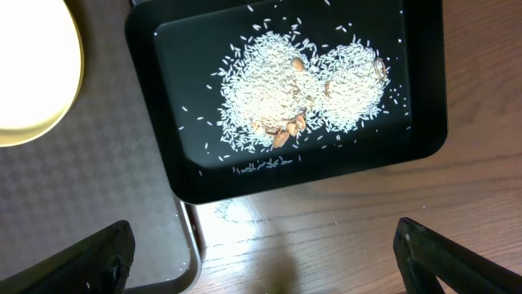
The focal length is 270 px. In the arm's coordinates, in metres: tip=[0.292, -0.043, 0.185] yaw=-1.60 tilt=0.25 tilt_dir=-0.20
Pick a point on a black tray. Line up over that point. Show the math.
Black tray: at (400, 138)
Spot straight below the gripper: (251, 145)
Error right in the picture ≈ 0.164 m
Error up in the picture ≈ 0.007 m
Picture right, in the arm's axes = (cos(yaw), sin(yaw)) = (cos(-1.60), sin(-1.60)) = (-0.029, -1.000)
Picture up, in the arm's axes = (-sin(yaw), cos(yaw)) = (1.000, -0.029)
Move = error right × picture right + error up × picture up = 0.164 × (-0.029, -1.000) + 0.007 × (1.000, -0.029) = (0.002, -0.164) m
New position = tip + move = (0.292, -0.043) + (0.002, -0.164) = (0.294, -0.207) m
Length of the move = √(0.002² + (-0.164)²) = 0.164 m
Lined up to begin with (within 0.02 m)? 0.164 ≥ 0.02, so no
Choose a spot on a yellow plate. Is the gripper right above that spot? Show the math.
Yellow plate: at (41, 48)
Spot straight below the gripper: (251, 145)
Error right in the picture ≈ -0.206 m
Error up in the picture ≈ 0.098 m
Picture right, in the arm's axes = (cos(yaw), sin(yaw)) = (cos(-1.60), sin(-1.60)) = (-0.029, -1.000)
Picture up, in the arm's axes = (-sin(yaw), cos(yaw)) = (1.000, -0.029)
Move = error right × picture right + error up × picture up = -0.206 × (-0.029, -1.000) + 0.098 × (1.000, -0.029) = (0.104, 0.203) m
New position = tip + move = (0.292, -0.043) + (0.104, 0.203) = (0.396, 0.160) m
Length of the move = √(0.104² + 0.203²) = 0.228 m
Lined up (within 0.02 m)? 0.228 ≥ 0.02, so no
